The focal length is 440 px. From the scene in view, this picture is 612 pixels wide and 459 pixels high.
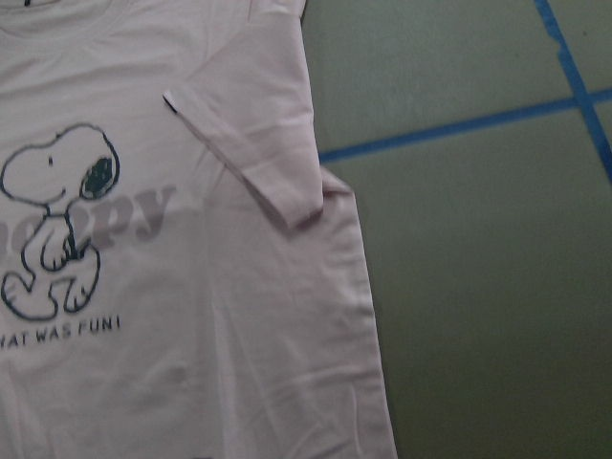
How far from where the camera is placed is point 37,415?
320 mm

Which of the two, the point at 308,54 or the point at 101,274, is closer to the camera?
the point at 101,274

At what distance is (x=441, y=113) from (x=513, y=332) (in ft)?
0.56

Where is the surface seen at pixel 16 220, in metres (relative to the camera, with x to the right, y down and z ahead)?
(-0.245, -0.006, 0.372)

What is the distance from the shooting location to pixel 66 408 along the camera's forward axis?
31.8cm

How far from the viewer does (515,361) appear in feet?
0.94

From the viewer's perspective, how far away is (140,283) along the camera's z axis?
33.9 centimetres

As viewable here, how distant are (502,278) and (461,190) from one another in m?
0.07

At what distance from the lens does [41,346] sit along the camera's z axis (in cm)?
33.5

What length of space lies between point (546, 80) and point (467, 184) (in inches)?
4.18

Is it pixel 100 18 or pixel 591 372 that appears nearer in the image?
pixel 591 372

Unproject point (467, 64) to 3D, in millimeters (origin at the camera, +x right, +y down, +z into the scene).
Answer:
(128, -131, 354)

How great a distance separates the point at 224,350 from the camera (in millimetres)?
314

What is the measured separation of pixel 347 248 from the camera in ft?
1.06

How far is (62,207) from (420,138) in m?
0.30

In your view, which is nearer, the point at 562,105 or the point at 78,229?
the point at 562,105

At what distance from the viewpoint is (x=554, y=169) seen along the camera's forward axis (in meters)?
0.32

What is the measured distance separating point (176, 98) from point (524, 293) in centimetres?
31.6

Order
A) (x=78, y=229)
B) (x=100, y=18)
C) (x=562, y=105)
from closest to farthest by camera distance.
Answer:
1. (x=562, y=105)
2. (x=78, y=229)
3. (x=100, y=18)

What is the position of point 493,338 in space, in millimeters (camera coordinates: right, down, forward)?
(123, 73, 292)

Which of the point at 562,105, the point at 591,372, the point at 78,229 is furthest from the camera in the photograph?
the point at 78,229

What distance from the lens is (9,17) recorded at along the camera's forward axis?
17.54 inches

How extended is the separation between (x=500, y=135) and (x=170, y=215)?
0.26 meters
